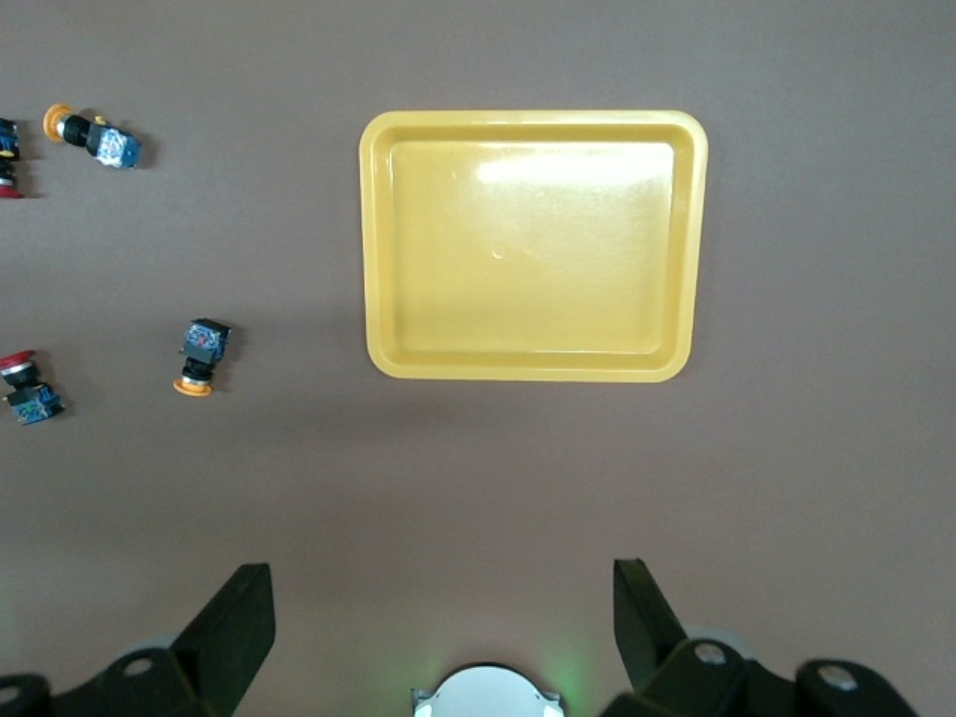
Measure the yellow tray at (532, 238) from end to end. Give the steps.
True size ≈ 32.8 cm
Edge pixels: (365, 246), (698, 246)
Apparent size = 698 − 365 = 333 px
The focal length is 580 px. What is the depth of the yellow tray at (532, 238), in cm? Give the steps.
Distance from the camera = focal length × true size ÷ apparent size = 580 × 32.8 ÷ 333 = 57.1 cm
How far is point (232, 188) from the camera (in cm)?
60.1
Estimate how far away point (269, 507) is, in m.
0.684
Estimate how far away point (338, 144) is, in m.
0.583
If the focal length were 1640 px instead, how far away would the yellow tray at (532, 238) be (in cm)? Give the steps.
Distance from the camera = focal length × true size ÷ apparent size = 1640 × 32.8 ÷ 333 = 161.5 cm
